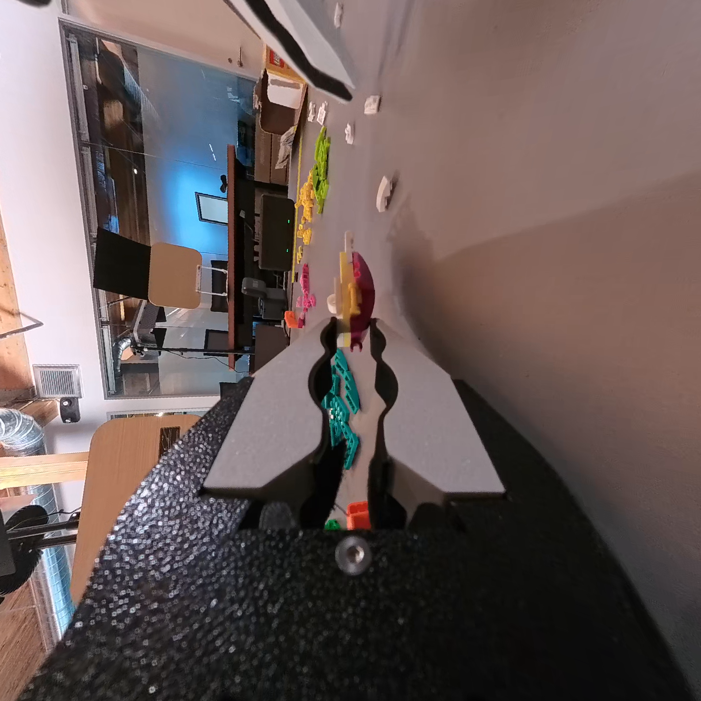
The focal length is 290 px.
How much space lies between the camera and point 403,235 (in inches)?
5.97

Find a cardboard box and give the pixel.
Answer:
(280, 102)

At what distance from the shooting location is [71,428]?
11.436ft

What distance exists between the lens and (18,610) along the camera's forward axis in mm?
3586

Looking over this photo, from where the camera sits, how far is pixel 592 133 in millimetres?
68

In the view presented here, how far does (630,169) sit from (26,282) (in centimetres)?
457.1

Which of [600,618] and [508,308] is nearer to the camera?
[600,618]

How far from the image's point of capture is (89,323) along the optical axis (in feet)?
10.90

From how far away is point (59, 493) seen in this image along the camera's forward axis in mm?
3569

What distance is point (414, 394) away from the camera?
89 mm

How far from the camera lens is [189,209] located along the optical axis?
341.4cm

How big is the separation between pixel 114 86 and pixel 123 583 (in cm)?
454.3

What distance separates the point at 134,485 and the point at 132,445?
77 mm

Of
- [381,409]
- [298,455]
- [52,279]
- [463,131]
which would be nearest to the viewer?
[298,455]

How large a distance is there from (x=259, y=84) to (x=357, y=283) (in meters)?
0.53

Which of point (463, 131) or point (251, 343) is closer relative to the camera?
point (463, 131)

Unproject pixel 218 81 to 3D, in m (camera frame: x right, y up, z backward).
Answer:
(-1.425, 2.892, -3.168)

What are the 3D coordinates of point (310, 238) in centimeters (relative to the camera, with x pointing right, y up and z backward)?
(-5.3, 14.7, -38.7)
